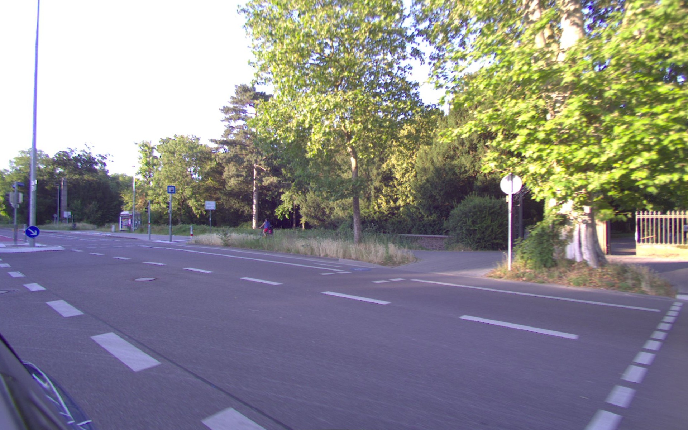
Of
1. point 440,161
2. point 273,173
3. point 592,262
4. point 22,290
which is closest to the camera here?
point 22,290

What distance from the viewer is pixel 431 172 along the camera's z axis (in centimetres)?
3082

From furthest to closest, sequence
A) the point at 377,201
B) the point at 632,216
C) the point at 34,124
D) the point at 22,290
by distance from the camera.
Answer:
the point at 377,201 → the point at 34,124 → the point at 632,216 → the point at 22,290

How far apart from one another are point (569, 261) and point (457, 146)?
20.2 metres

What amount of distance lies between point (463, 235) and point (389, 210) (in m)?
15.1

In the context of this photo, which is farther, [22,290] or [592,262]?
[592,262]

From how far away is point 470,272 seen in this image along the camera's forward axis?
1182 cm

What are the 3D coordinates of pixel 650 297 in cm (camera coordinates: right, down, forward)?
(708, 185, 813)

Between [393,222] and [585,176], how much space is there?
90.2 feet

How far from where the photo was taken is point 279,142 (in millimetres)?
15918

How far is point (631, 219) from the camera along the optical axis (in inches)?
370

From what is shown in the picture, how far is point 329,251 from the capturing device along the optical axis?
50.6 feet

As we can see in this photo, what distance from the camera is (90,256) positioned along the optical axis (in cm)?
1590

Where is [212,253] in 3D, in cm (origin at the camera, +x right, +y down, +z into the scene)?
(-633, 194, 1789)

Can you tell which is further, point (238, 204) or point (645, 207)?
point (238, 204)

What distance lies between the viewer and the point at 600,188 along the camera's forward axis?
966 centimetres

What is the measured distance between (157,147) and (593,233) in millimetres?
83372

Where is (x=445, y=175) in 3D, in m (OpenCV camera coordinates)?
(8.99, -3.16, 30.04)

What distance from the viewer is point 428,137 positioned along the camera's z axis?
51.9ft

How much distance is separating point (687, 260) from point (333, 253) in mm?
14515

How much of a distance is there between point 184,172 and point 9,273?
2387 inches

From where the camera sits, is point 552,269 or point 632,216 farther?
point 552,269

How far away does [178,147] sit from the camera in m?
63.8
